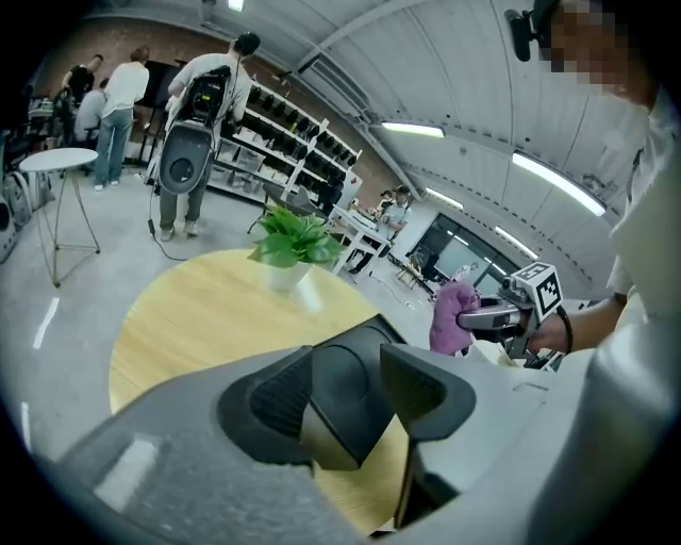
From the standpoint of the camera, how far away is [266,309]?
11.23 inches

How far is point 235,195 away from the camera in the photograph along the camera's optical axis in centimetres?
244.6

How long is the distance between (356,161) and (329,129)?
1.117 meters

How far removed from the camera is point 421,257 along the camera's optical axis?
567.6 centimetres

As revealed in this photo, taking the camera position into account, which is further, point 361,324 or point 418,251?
point 418,251

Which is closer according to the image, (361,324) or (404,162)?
(361,324)

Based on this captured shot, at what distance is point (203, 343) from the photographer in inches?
6.77

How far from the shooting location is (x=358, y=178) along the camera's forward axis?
11.380 feet

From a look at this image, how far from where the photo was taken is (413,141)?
280.3 cm

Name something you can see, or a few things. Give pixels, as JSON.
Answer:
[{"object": "small white round table", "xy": [60, 160]}, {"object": "box", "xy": [350, 410]}]

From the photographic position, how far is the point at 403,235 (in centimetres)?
572.2

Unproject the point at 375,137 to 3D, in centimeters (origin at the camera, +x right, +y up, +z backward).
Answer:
(79.7, 331.1, -321.3)

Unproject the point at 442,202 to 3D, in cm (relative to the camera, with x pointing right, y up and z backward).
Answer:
(355.7, 252.7, -495.9)

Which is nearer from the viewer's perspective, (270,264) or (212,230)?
(270,264)

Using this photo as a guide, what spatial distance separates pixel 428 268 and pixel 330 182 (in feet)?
14.618

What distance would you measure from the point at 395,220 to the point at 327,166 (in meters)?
1.858

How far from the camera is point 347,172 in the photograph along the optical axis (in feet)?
10.614

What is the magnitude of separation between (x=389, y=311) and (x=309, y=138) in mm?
3220
